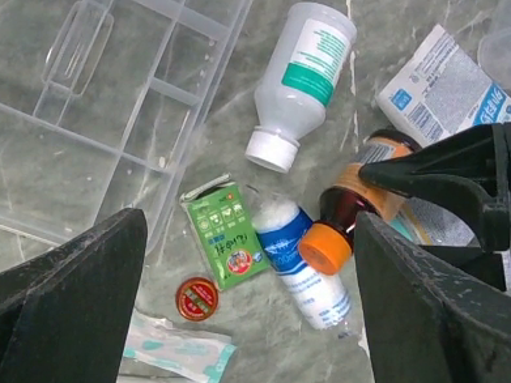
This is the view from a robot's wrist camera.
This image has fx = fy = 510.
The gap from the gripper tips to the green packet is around 15.4 cm.
